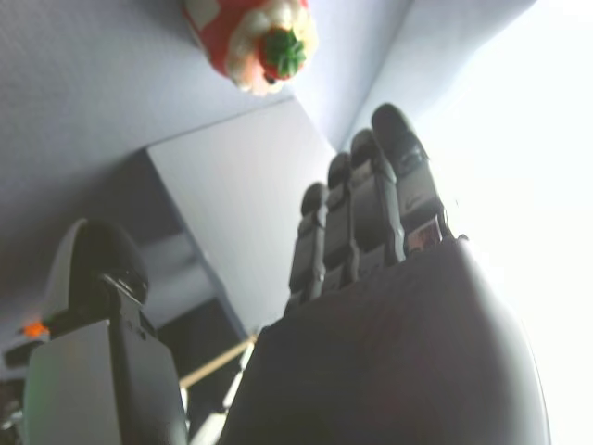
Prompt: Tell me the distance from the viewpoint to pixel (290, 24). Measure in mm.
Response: about 157 mm

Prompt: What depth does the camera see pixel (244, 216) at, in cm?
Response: about 23.6 cm

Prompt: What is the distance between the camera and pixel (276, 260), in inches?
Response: about 9.0 in

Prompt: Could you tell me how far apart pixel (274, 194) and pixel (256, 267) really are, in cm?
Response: about 6.4 cm

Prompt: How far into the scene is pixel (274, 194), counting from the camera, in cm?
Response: about 25.0 cm

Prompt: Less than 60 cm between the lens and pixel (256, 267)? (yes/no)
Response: yes

